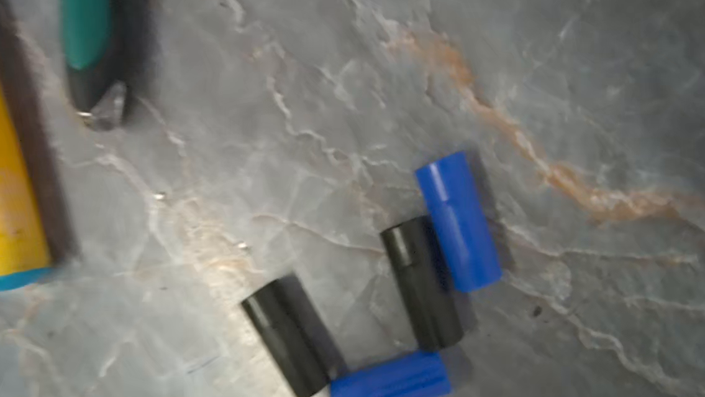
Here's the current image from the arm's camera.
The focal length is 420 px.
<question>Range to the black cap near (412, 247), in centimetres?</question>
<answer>Maybe 11.4 cm.</answer>
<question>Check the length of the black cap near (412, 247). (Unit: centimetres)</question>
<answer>3.4 cm end to end.</answer>
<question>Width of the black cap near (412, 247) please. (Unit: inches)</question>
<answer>0.6 in or so.</answer>
